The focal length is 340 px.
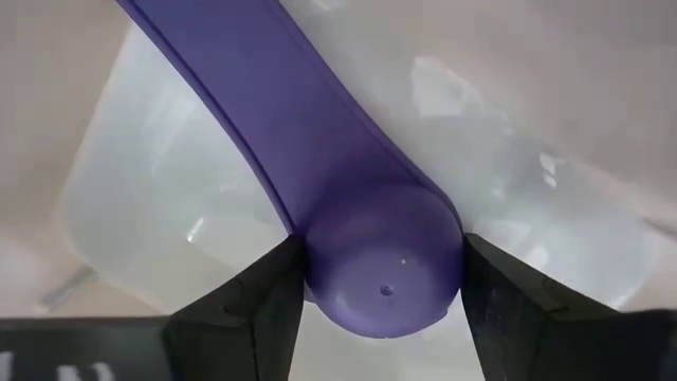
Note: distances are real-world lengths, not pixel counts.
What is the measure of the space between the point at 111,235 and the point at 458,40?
0.432ft

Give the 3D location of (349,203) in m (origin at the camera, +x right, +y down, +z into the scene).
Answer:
(0.002, 0.003, 0.098)

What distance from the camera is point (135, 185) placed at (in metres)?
0.115

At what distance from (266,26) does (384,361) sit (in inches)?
5.06

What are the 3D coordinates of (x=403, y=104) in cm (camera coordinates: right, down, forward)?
(1.8, -2.7, 10.5)

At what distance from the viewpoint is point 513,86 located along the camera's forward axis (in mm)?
102

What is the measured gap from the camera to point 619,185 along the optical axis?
0.366 feet

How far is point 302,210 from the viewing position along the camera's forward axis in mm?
110

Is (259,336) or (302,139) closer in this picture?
(259,336)

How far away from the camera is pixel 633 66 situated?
0.099 metres

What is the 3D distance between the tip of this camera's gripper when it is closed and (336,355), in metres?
0.058

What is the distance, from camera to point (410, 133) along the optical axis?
0.108 meters

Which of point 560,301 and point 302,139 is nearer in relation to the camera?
point 560,301

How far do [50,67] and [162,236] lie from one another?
0.061 meters

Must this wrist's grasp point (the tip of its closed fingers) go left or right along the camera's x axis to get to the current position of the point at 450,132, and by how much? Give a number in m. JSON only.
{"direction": "right", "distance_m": 0.023}

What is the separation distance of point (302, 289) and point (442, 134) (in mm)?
64

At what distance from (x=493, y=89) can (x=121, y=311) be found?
156mm

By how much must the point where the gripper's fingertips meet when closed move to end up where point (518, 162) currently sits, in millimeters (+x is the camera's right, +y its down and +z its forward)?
(45, -28, 1)

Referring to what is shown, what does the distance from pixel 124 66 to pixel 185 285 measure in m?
0.077

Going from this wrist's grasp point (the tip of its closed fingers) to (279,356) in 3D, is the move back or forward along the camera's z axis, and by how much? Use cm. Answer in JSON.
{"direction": "back", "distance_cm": 2.8}

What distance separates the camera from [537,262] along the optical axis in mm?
122

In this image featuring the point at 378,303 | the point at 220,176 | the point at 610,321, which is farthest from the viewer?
the point at 220,176

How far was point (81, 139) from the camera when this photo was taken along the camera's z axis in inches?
4.36

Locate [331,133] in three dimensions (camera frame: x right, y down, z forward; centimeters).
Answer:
(-0.3, -1.7, 10.2)

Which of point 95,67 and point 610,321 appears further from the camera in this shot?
point 95,67

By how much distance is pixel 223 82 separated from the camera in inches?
3.89

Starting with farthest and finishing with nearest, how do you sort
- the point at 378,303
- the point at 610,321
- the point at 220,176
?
the point at 220,176
the point at 378,303
the point at 610,321
